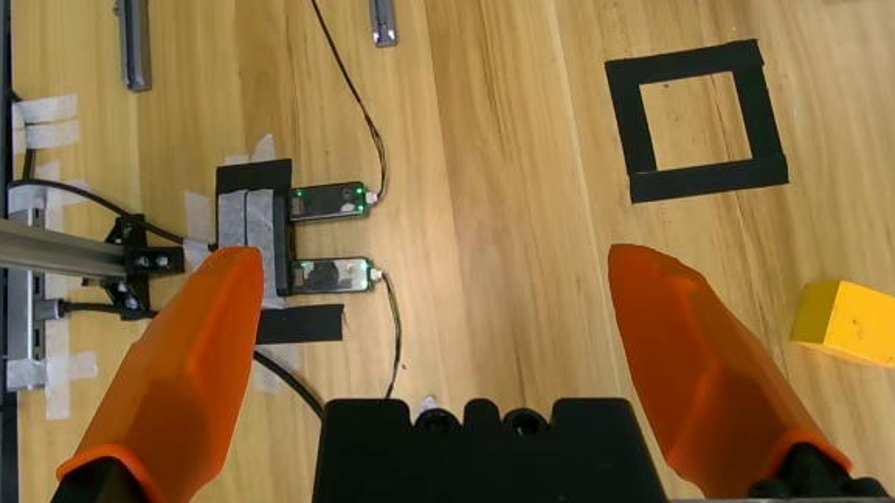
The physical width of the square at (765, 169) comes out to 10.1 cm.
By my estimate, the yellow cube at (852, 322) is 34.3 cm from the camera.
